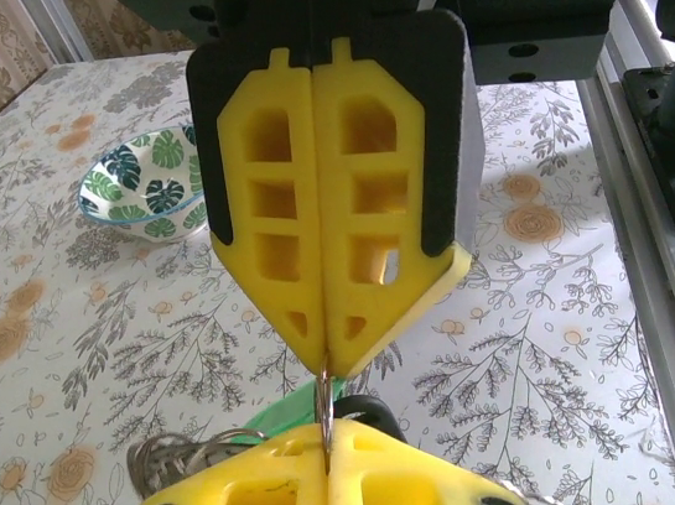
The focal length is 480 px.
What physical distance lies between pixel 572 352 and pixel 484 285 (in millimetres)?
66

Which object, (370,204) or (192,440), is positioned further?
(192,440)

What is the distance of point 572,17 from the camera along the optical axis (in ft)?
0.354

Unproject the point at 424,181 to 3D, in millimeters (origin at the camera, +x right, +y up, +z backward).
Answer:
(15, 12, -83)

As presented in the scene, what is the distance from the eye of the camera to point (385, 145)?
0.093 metres

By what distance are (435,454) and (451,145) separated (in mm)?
207

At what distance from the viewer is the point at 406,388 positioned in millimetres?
273

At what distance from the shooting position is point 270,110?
0.090 metres

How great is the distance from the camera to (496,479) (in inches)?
9.14

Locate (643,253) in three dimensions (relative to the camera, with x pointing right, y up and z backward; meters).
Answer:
(0.197, -0.001, -0.317)

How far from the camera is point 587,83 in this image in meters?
0.460

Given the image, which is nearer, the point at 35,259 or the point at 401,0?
the point at 401,0

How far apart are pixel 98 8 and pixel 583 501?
2.745 ft

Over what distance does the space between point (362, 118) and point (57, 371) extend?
0.321 m

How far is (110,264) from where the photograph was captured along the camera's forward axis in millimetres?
387

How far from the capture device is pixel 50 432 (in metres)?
0.286

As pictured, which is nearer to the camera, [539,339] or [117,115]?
[539,339]

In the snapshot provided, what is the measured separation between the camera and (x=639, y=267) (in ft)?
1.011

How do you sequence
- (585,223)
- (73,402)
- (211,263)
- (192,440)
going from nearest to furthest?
(192,440)
(73,402)
(585,223)
(211,263)

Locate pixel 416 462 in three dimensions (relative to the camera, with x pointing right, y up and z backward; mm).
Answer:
(12, -32, -73)

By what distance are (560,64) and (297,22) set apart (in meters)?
0.071

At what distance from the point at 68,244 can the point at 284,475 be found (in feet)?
1.364

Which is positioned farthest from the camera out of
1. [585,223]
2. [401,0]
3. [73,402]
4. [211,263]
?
[211,263]
